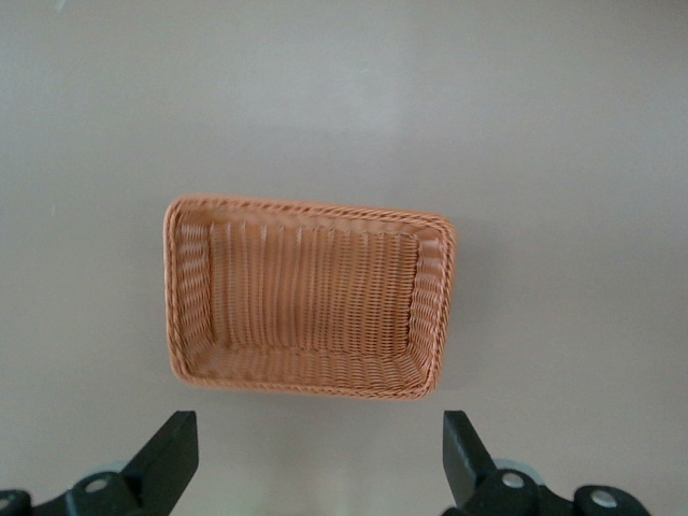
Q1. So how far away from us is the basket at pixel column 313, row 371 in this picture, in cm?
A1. 54.8 cm

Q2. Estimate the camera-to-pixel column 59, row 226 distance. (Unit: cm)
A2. 53.9 cm

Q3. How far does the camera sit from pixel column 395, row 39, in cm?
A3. 49.4 cm

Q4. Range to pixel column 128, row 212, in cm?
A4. 53.6 cm

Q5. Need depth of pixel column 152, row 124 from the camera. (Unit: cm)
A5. 51.2 cm

